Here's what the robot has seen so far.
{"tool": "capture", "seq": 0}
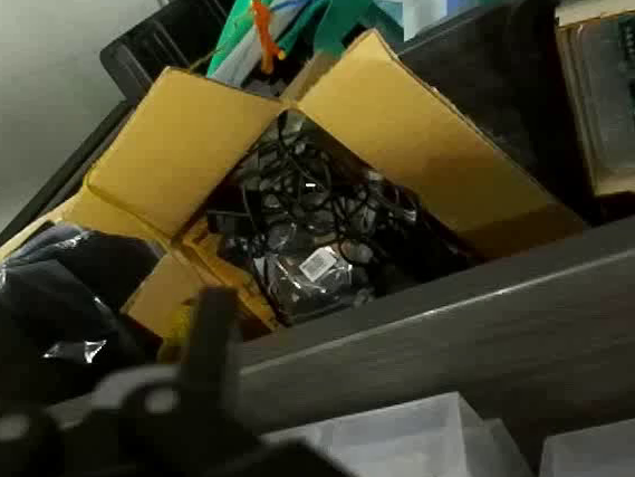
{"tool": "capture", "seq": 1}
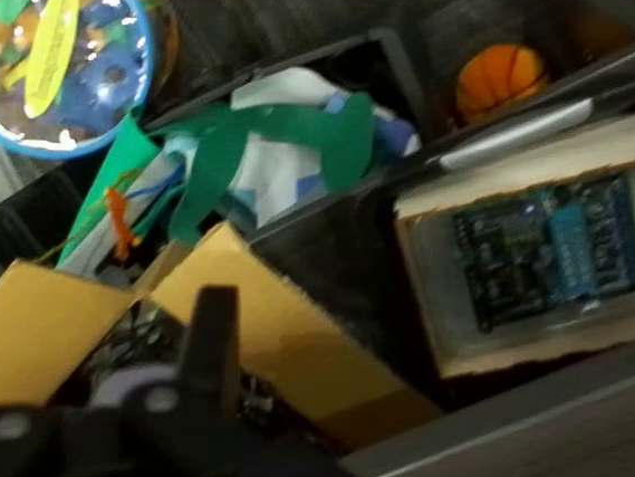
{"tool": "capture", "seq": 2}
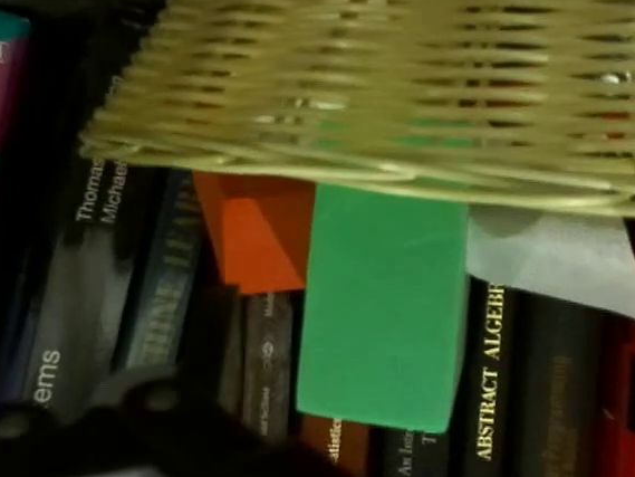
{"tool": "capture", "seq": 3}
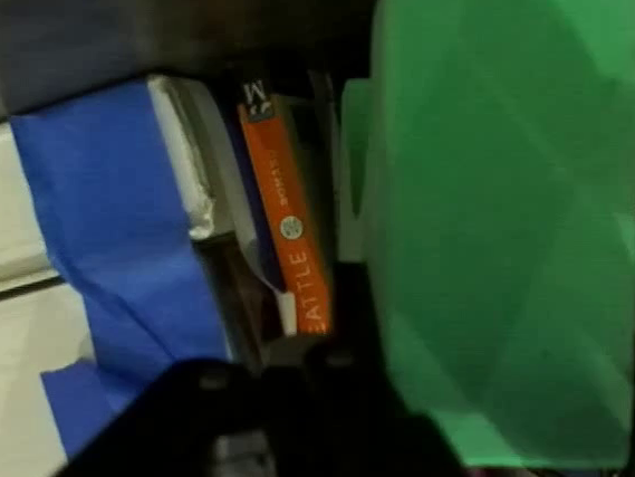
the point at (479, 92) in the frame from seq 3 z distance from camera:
117 mm.
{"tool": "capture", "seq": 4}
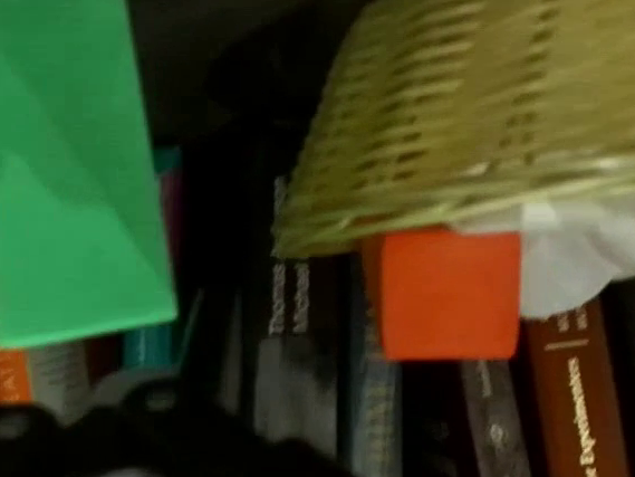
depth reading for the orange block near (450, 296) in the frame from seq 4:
211 mm.
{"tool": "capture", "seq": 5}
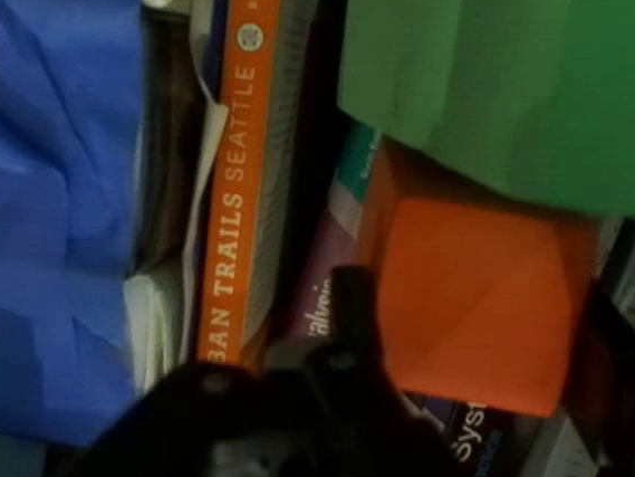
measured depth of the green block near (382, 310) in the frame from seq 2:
200 mm.
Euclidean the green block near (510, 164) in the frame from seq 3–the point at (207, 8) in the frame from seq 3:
103 mm.
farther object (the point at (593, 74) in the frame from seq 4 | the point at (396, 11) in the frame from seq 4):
The point at (396, 11) in the frame from seq 4.
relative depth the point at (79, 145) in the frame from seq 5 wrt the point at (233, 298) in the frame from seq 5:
-34 mm.
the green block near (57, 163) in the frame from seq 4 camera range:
166 mm.
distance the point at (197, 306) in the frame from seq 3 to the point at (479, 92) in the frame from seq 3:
144 mm.
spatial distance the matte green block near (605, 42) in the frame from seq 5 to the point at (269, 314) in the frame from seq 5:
198 mm.
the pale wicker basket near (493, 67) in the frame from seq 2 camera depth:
179 mm.
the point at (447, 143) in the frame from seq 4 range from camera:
176 mm.
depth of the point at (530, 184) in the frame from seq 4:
159 mm.
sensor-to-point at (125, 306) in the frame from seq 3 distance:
248 mm.
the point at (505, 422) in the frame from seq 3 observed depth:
122 mm.
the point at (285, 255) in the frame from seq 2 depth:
239 mm.
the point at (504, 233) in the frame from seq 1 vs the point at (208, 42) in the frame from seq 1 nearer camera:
The point at (504, 233) in the frame from seq 1.
